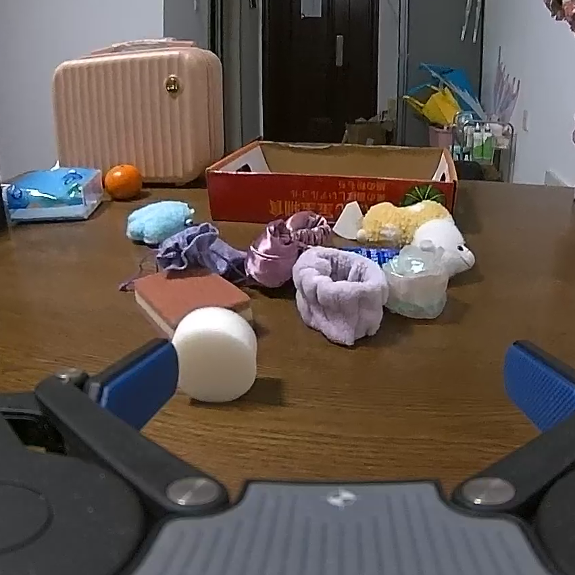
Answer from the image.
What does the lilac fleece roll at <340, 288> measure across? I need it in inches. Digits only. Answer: 2.9
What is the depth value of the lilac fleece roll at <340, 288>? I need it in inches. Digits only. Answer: 15.2
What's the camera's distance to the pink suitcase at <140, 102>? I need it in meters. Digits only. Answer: 0.790
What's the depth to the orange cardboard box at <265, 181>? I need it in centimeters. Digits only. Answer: 65.0
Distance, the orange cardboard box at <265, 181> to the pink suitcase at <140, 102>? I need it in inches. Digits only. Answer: 12.5
